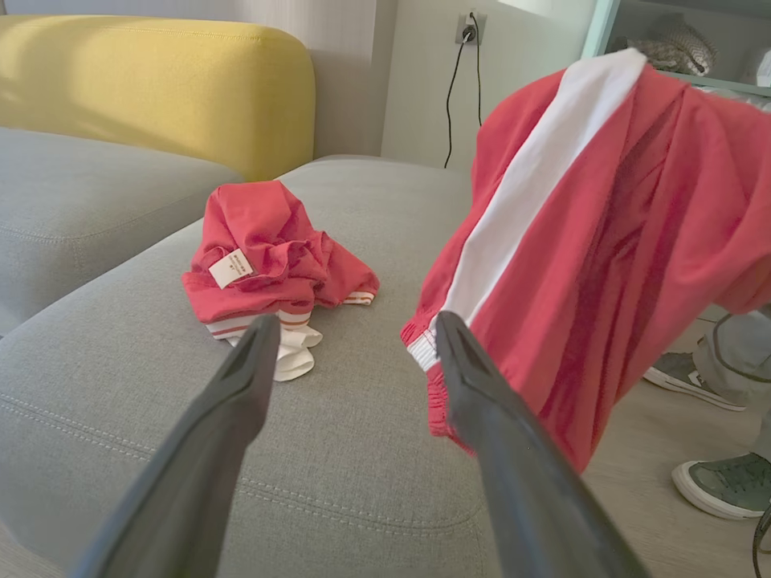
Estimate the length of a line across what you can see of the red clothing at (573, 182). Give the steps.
Physical size ≈ 12.1 cm
Edge pixels: (503, 102), (693, 319)
Apparent size = √((693 - 503)² + (319 - 102)²) = 288 px
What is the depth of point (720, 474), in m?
0.649
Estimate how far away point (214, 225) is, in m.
0.382
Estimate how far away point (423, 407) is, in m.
0.341
